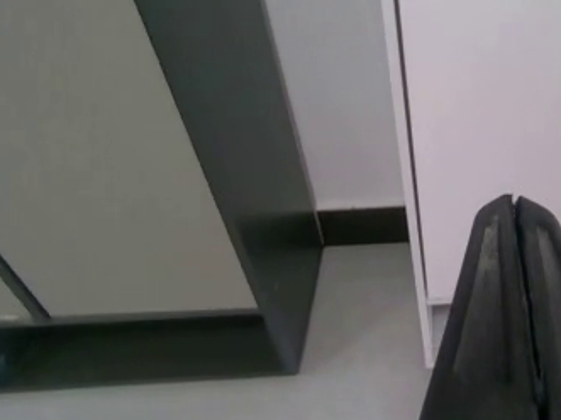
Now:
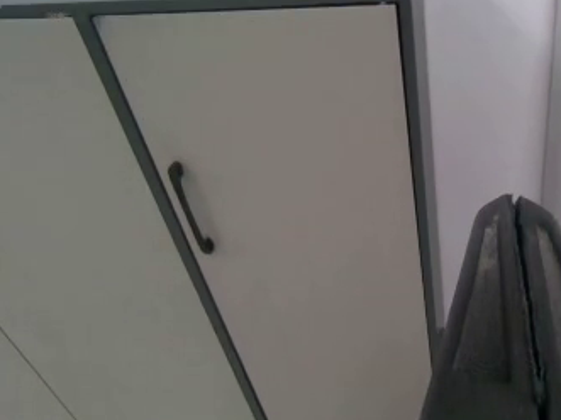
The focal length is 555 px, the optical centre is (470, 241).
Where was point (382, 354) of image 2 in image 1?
[141, 178]
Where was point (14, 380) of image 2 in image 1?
out of view
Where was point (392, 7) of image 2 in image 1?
out of view
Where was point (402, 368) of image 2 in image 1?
[178, 202]
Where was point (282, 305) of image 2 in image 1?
out of view
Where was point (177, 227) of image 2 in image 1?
out of view
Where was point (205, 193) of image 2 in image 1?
out of view
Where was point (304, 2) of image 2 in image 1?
out of view
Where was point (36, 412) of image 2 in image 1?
out of view
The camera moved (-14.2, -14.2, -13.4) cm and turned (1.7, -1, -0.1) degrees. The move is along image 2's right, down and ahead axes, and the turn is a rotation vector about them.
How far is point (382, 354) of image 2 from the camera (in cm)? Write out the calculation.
Same point in image 1: (141, 178)
Lens distortion: small
Without the rotation = (141, 178) rotated by (-1.7, 1, 0.1) degrees = (155, 195)
Shift in x = 155 - 382 = -227 px
Pixels from centre = 155 - 470 = -315 px
Depth = (focal length · move right - pixels from centre · move ahead) / shift = (555 · (-14.2) - (-315) · (-13.4)) / (-227) = (-7881 - 4221) / (-227) = -12102 / (-227) = 53.3 cm
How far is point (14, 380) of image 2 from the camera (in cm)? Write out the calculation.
Same point in image 1: out of view, so can't triangulate
Depth by eye ≈ 51.0 cm
